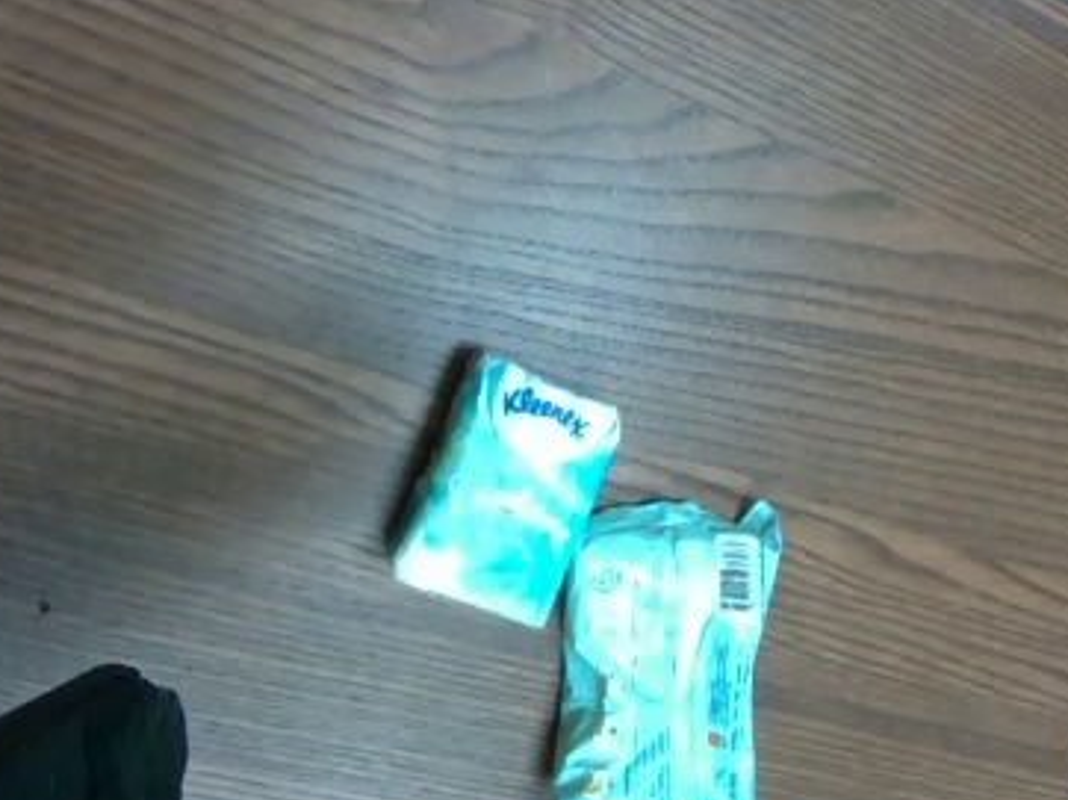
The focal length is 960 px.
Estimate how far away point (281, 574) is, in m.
0.31
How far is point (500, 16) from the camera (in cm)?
31.1
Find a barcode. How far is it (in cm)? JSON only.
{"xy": [739, 547], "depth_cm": 33.2}
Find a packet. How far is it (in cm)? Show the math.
Position in the image: (671, 574)
Edges: (568, 672), (750, 684)
Apparent size = √((750 - 568)² + (684 - 672)²) = 182 px
Physical size ≈ 6.3 cm
Depth = focal length × physical size / apparent size = 960 × 6.3 / 182 = 33.2 cm
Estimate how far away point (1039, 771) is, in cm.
42.0
